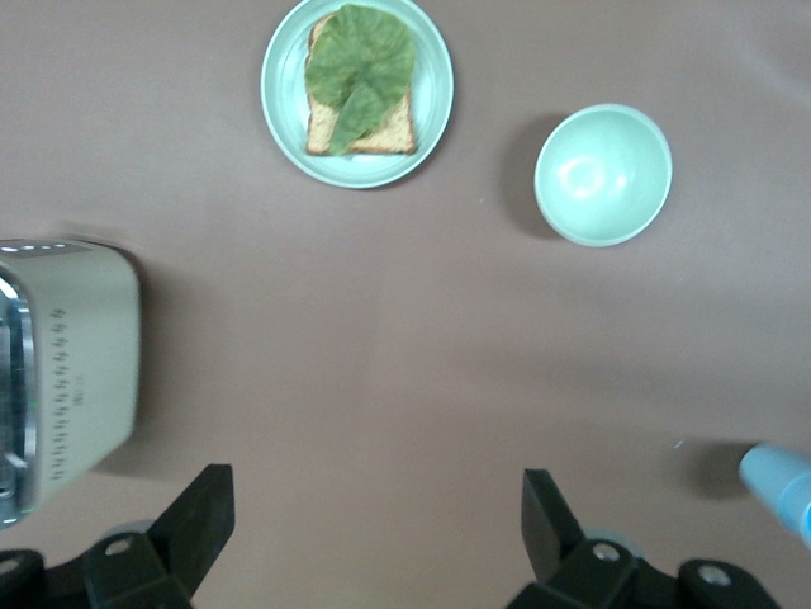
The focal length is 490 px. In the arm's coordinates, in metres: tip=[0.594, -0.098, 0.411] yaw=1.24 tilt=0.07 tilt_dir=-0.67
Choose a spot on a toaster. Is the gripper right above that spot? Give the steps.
Toaster: pixel (69, 292)
Going straight down, the gripper lands at: (409, 308)
Gap right in the picture: about -0.307 m
Gap up in the picture: about 0.038 m
Picture right, in the arm's axes = (cos(yaw), sin(yaw)) = (cos(1.24), sin(1.24)) = (0.325, 0.946)
Picture up, in the arm's axes = (-sin(yaw), cos(yaw)) = (-0.946, 0.325)
Move = gap right * picture right + gap up * picture up = -0.307 * (0.325, 0.946) + 0.038 * (-0.946, 0.325) = (-0.136, -0.278) m
Goal = tip + move = (0.594, -0.098) + (-0.136, -0.278) = (0.458, -0.376) m
Distance to move = sqrt((-0.136)^2 + (-0.278)^2) = 0.309 m
Lined up (within 0.02 m)? 0.309 >= 0.02, so no
